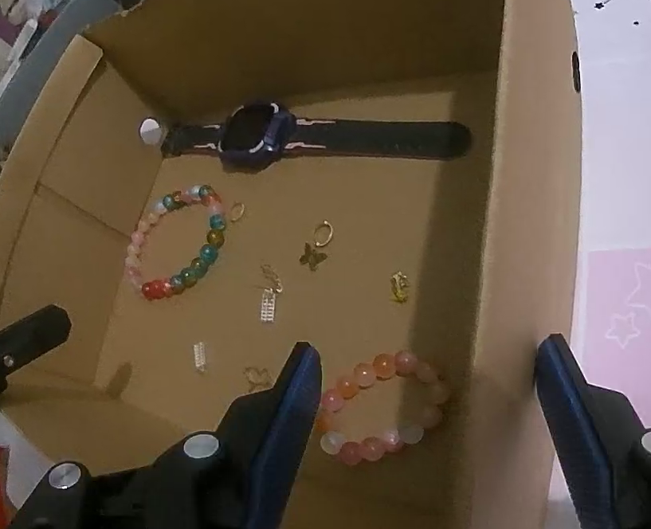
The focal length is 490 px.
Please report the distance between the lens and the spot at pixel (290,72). 26.2 centimetres
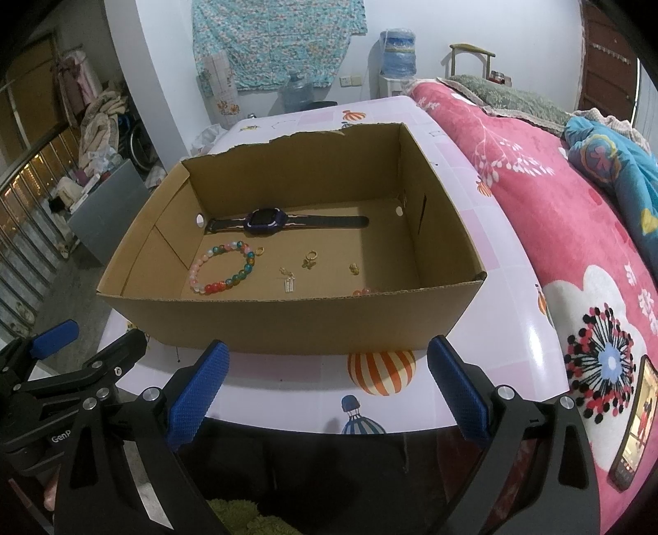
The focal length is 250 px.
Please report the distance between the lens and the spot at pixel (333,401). 19.3 centimetres
